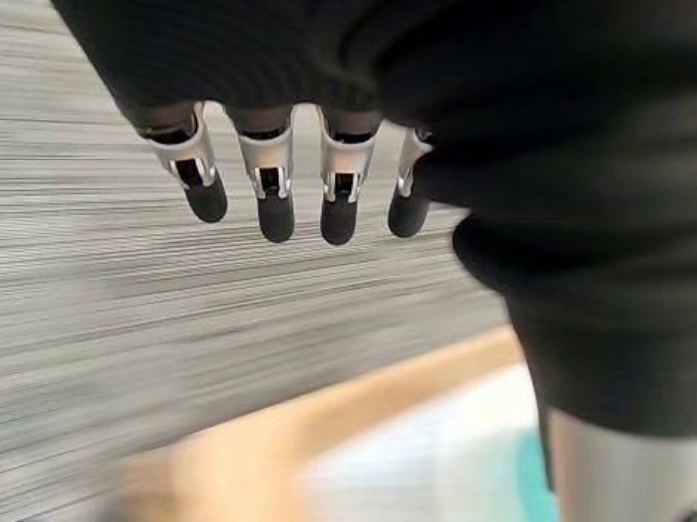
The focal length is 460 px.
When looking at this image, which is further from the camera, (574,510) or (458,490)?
(458,490)

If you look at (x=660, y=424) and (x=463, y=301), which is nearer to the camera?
(x=660, y=424)

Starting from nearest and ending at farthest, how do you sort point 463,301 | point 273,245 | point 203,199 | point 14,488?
point 203,199 → point 14,488 → point 273,245 → point 463,301

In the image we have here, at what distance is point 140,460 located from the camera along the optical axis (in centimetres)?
51.7

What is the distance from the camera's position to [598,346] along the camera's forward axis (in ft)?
0.269

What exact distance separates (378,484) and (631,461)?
189 mm

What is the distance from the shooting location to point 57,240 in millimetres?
555

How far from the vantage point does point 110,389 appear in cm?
52.7

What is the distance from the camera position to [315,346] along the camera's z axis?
679 mm

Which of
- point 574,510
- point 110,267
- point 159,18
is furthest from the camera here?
point 110,267

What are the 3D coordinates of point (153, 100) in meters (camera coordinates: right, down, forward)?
(-0.036, -0.029, 0.085)

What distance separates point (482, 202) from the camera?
0.074 meters

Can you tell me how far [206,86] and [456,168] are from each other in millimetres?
45

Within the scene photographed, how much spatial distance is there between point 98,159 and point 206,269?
20.4 cm

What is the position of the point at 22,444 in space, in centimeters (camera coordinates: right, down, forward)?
(-35.0, 19.7, 46.8)

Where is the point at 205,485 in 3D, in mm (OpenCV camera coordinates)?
(-92, 144, 284)

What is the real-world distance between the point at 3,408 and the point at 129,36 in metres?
0.561

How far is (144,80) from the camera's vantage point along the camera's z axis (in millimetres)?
79

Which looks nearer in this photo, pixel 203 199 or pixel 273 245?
pixel 203 199

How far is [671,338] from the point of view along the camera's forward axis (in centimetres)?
7.4

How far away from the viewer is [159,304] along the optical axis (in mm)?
589

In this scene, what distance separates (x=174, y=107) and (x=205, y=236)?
0.576m

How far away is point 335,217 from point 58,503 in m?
0.499
